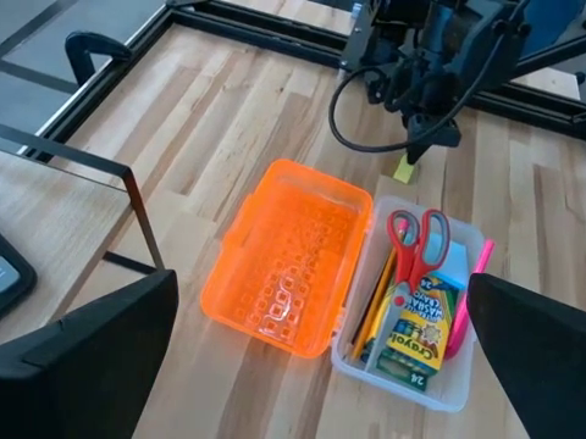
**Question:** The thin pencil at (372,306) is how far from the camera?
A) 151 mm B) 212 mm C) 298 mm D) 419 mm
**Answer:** D) 419 mm

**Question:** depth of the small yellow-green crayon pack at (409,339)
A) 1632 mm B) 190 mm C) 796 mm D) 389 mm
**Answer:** D) 389 mm

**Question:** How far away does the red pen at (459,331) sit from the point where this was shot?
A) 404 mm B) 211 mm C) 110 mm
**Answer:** A) 404 mm

